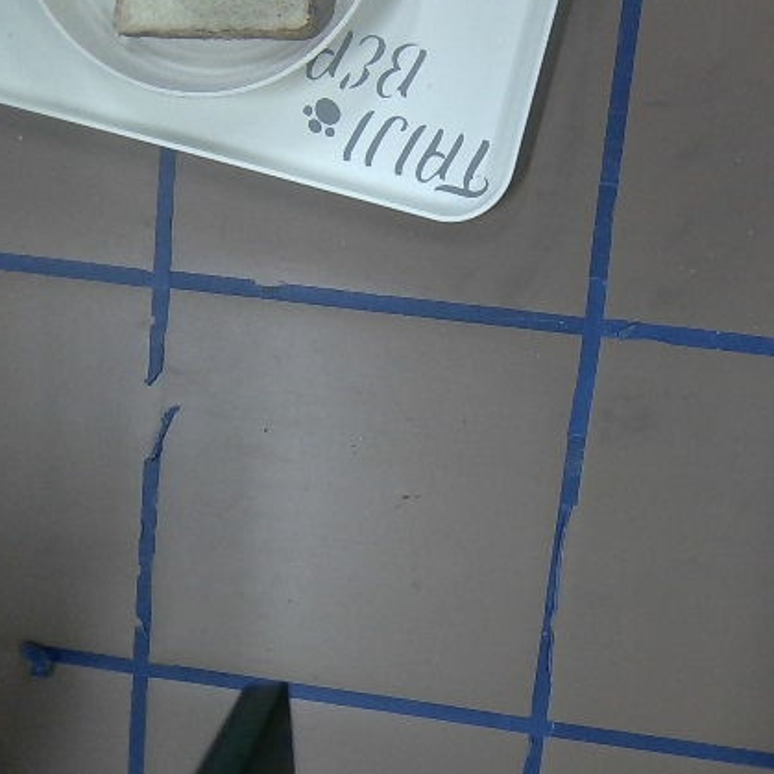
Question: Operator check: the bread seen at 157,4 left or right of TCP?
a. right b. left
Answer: b

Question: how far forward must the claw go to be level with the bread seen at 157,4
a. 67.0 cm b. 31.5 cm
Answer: b

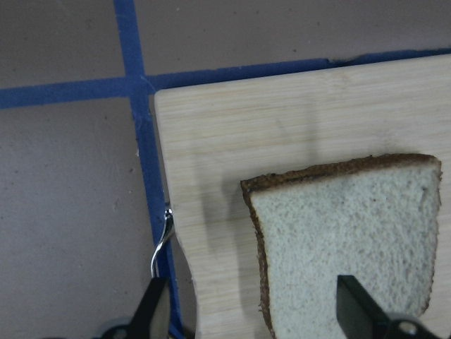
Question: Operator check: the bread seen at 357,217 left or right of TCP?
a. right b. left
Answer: a

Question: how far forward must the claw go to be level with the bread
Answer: 2.0 cm

